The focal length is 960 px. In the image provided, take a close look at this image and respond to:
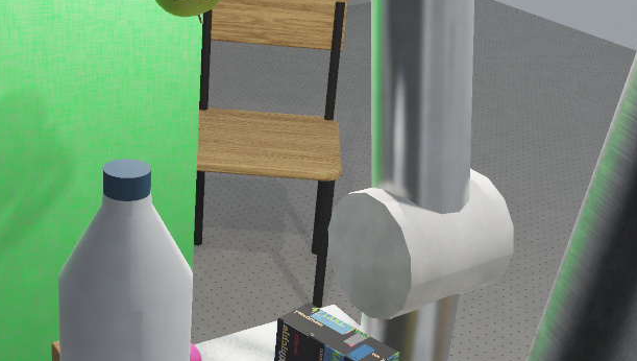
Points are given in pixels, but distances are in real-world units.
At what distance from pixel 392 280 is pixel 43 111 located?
59.3cm

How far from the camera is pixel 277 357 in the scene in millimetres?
751

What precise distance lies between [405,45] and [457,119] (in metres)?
0.07

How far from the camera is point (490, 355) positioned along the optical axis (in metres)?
2.64

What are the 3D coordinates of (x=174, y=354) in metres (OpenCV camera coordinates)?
(-0.095, 0.115, 0.633)

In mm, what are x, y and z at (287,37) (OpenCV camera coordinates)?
(-91, -418, 2796)

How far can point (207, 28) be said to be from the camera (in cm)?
277.2

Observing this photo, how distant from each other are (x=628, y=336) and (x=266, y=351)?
26.18 inches

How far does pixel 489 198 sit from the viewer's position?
0.79m

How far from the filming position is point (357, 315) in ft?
9.07

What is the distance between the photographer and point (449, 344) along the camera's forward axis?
82.6 cm

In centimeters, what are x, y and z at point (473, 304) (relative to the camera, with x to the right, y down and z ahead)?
(46.7, 37.1, 288.3)

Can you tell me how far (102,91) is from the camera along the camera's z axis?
47.27 inches

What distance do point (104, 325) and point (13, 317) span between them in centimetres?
71.1

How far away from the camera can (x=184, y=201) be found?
52.69 inches

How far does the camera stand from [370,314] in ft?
2.58
